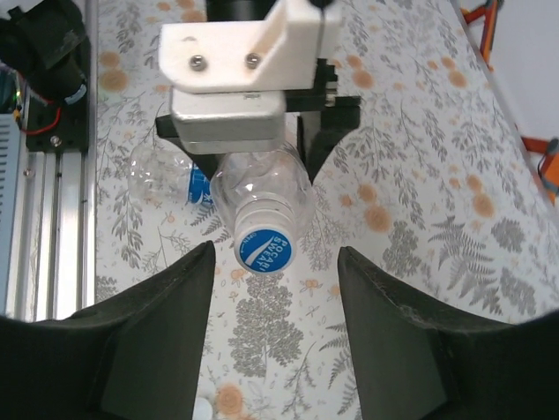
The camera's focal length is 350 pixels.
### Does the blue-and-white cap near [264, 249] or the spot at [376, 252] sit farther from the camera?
The spot at [376, 252].

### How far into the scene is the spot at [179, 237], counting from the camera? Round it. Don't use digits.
Seventeen inches.

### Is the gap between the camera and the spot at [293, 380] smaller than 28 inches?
Yes.

